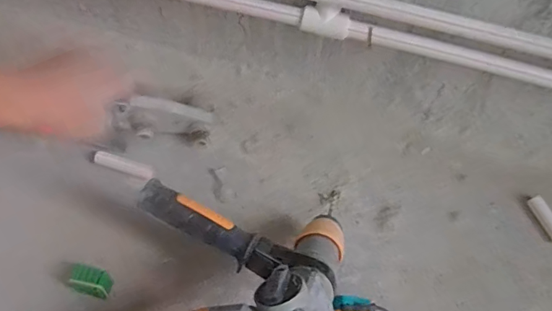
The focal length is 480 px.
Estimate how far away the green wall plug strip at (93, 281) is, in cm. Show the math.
Endpoints: (68, 275), (112, 287)
Actual size ~ 5.7 cm
Size in the image = sqrt((112 - 68)**2 + (287 - 275)**2) = 46 px
Depth = focal length * actual size / size in the image = 480 * 5.7 / 46 = 59.5 cm
